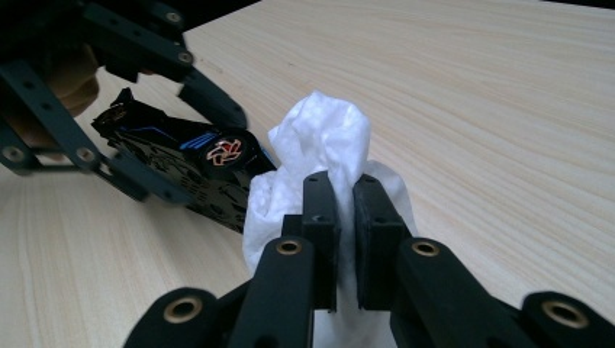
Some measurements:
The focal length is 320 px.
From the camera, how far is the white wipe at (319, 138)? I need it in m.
0.109 metres
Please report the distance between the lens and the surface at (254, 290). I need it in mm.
56 millimetres
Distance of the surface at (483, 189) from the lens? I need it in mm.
182 millimetres
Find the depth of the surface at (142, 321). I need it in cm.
5.1 centimetres
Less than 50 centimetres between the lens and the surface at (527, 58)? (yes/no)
yes
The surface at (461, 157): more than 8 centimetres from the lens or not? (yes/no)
yes
